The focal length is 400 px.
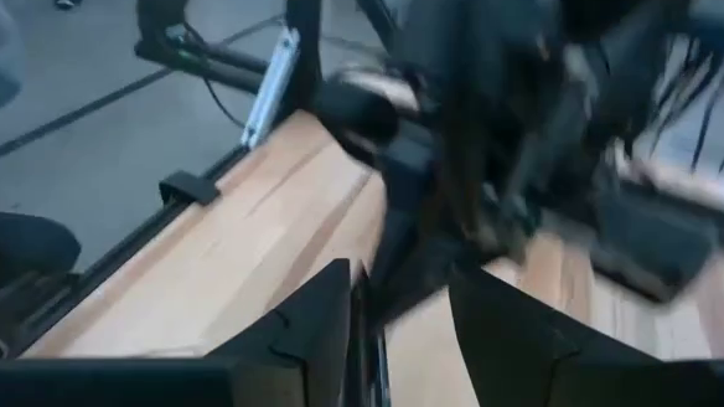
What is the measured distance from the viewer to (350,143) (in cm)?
23.2

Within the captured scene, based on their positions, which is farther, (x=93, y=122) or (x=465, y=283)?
(x=93, y=122)

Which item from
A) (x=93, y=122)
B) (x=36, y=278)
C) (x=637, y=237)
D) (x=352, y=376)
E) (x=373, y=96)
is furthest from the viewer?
(x=93, y=122)

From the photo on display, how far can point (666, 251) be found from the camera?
0.398ft

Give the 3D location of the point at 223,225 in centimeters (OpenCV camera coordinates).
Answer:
(-13.5, 2.1, 39.1)

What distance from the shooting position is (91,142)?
6.032 ft

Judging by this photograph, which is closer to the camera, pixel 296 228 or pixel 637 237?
pixel 637 237

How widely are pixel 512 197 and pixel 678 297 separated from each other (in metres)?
0.06

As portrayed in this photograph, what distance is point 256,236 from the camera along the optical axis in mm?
386

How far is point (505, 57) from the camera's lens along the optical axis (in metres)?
0.12

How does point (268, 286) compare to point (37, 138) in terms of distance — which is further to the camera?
point (37, 138)

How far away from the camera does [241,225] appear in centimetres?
39.4

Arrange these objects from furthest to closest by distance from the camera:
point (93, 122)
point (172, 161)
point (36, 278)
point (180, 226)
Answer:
point (93, 122), point (172, 161), point (180, 226), point (36, 278)

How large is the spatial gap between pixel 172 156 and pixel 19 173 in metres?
0.58

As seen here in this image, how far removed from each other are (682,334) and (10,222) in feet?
3.04

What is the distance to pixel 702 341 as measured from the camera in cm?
35.4

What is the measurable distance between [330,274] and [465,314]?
0.03 meters

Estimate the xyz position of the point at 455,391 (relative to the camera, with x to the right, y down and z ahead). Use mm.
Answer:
(70, 140, 296)

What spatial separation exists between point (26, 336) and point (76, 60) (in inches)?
107.75

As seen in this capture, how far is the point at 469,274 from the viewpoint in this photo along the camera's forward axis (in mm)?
94

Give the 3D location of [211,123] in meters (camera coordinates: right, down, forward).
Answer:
(-0.778, -0.412, 2.069)

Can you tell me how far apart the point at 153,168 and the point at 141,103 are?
591mm

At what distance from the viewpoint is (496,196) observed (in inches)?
5.97
